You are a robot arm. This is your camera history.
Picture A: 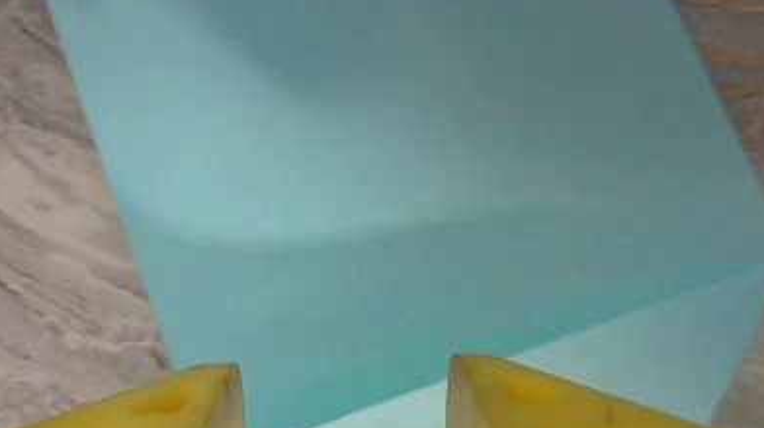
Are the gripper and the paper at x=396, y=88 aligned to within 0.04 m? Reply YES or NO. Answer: YES
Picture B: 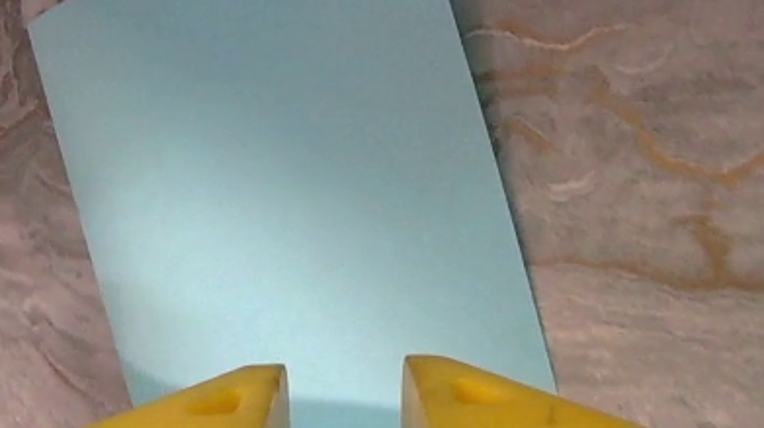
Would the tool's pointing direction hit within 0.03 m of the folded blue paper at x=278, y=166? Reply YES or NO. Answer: YES
